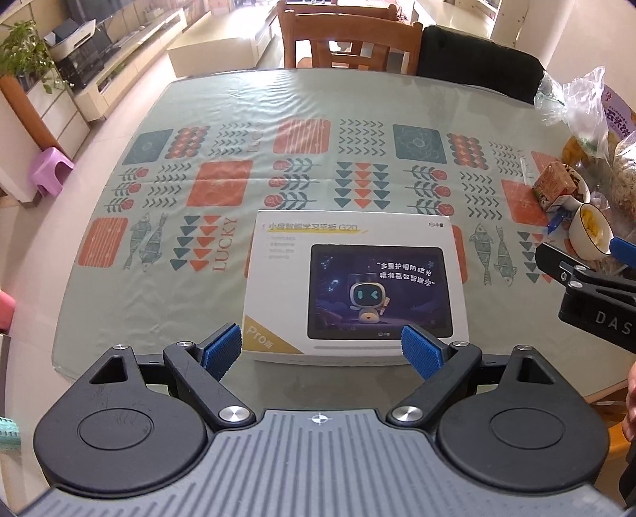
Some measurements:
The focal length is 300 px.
The spot at pixel (342,48) and the blue pen located at (557,223): which of them is farther from the lens? -> In terms of distance to the camera, between the spot at pixel (342,48) and the blue pen located at (557,223) the larger belongs to the spot at pixel (342,48).
Who is nearer to the camera, the small orange carton located at (555,185) or the spot at pixel (68,267)? -> Of the small orange carton located at (555,185) and the spot at pixel (68,267), the shallower in depth is the small orange carton located at (555,185).
Find the distance between the black-draped chair located at (477,60) and the camera. No need to be exact. -> The black-draped chair located at (477,60) has a depth from the camera of 641 mm.
Less than 200 mm from the camera: is that where the spot at pixel (546,122) is? -> No.
Depth reading at the spot at pixel (266,150)? No need to be exact. -> The spot at pixel (266,150) is at a depth of 516 mm.
Which object lies further away from the lens, the spot at pixel (382,401) or the spot at pixel (306,90)? -> Out of the spot at pixel (382,401) and the spot at pixel (306,90), the one further from the camera is the spot at pixel (306,90).
